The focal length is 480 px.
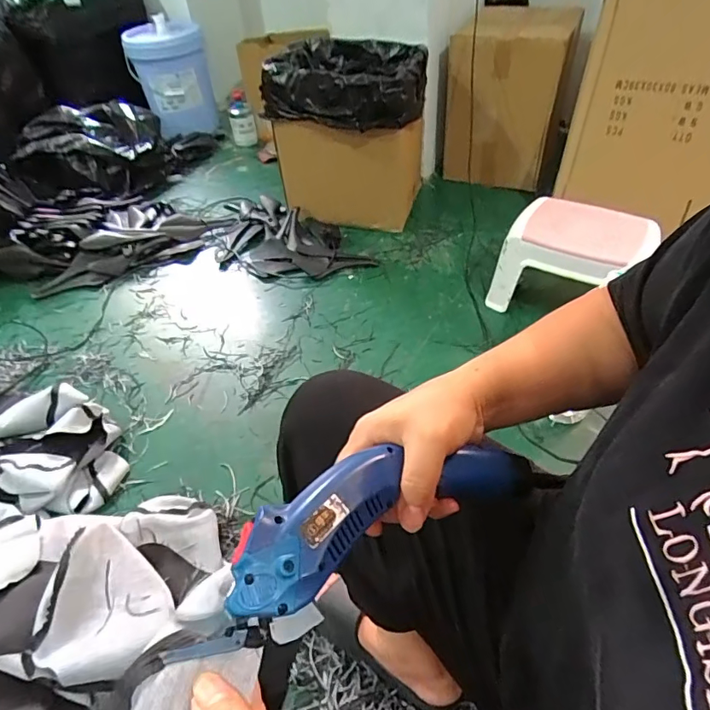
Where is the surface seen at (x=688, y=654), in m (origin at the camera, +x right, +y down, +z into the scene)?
(0.139, 0.125, 0.200)

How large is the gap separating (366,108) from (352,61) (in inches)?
13.49

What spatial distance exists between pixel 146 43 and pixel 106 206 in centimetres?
63.0

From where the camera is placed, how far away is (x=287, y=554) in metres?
0.246

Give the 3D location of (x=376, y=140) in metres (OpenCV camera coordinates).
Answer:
(0.056, -0.549, 1.220)

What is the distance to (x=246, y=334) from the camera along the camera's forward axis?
1151mm

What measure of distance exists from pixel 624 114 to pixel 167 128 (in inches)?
63.32

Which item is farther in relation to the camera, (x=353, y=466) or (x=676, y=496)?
(x=353, y=466)

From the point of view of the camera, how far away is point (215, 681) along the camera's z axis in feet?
0.717

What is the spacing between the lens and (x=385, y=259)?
1331mm

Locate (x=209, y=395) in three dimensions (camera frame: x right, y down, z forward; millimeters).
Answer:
(-312, 87, 1022)

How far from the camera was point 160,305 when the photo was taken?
124.5 cm

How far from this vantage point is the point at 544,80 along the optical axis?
1.342 meters

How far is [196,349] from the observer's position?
1129 mm

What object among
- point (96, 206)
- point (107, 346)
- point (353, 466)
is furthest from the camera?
point (96, 206)

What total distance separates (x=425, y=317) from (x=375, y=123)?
493 mm

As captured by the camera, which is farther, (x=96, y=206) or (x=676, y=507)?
(x=96, y=206)

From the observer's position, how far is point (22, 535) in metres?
0.714

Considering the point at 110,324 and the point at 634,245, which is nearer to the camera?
the point at 634,245

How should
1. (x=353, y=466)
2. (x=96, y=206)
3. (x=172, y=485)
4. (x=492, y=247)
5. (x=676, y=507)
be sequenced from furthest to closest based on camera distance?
(x=96, y=206) > (x=492, y=247) > (x=172, y=485) > (x=353, y=466) > (x=676, y=507)

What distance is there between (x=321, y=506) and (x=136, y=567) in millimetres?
599

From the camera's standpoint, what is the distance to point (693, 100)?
43.25 inches

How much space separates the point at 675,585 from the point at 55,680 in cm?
69.1
